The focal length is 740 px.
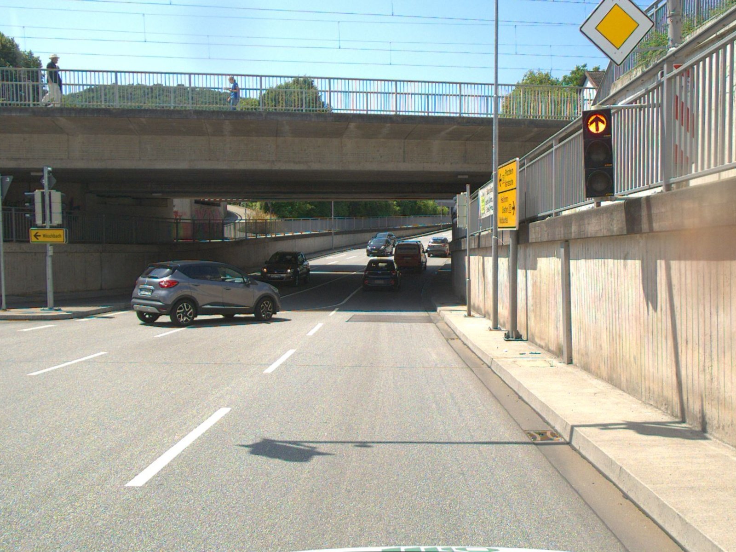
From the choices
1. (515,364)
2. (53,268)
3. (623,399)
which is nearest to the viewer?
(623,399)

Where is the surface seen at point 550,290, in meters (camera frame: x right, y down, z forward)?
(3.11, 0.24, 12.54)

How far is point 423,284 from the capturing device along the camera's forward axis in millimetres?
39910

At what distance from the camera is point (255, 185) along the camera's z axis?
128 feet

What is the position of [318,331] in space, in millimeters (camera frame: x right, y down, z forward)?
(-1178, 1278, 17893)

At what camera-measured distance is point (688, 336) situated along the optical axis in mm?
6739

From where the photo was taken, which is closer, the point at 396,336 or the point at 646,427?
the point at 646,427

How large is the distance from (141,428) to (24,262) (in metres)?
24.9

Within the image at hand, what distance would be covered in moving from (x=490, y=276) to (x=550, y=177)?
725cm

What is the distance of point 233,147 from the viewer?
28.5 meters

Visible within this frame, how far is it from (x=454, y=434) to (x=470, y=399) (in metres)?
1.91

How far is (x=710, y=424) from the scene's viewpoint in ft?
20.8

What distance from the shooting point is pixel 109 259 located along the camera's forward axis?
3370 centimetres

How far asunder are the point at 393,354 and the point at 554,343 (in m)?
2.97

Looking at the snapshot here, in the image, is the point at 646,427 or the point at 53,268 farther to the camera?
the point at 53,268

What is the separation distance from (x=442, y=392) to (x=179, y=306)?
10.8 meters

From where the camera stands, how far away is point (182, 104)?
25621 millimetres

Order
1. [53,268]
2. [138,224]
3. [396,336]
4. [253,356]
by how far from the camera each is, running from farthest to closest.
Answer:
[138,224] → [53,268] → [396,336] → [253,356]

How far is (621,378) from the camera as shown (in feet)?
28.8

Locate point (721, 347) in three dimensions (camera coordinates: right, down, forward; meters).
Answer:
(2.94, 0.56, 6.06)

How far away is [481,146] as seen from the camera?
29.9m

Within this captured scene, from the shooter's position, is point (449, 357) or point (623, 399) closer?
point (623, 399)

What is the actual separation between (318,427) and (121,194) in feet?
111
